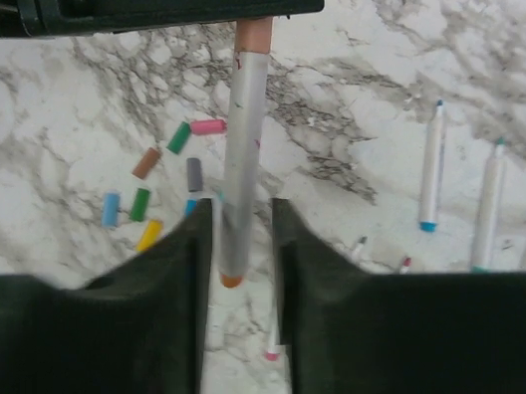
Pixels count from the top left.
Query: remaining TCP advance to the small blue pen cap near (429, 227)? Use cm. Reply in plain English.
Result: The remaining forward travel before the fingers are even with the small blue pen cap near (429, 227) is 7.1 cm.
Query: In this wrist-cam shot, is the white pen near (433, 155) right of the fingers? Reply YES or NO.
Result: YES
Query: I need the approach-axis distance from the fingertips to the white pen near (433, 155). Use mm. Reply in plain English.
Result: Moving straight along its axis, the tool tip reaches the level of the white pen near (433, 155) after 126 mm.
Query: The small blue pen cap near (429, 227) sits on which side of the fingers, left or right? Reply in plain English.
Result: Relative to the end effector, the small blue pen cap near (429, 227) falls on the right.
